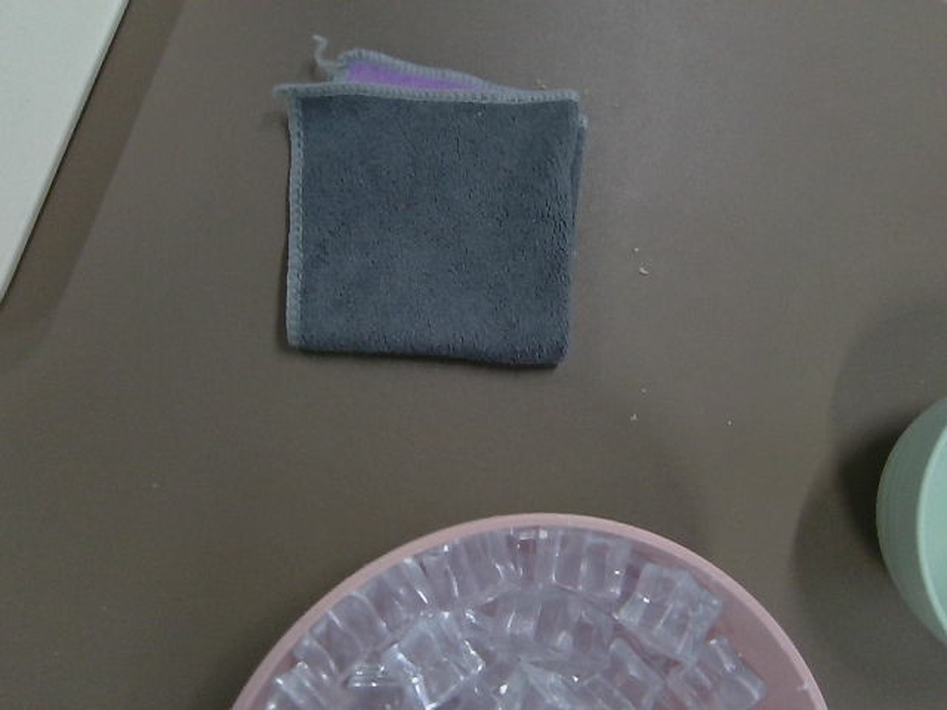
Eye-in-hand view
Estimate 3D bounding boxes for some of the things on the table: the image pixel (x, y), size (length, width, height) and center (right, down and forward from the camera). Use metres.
- gray folded cloth: [432, 210]; [0.130, 0.126, 0.017]; [-0.018, -0.064, 0.298] m

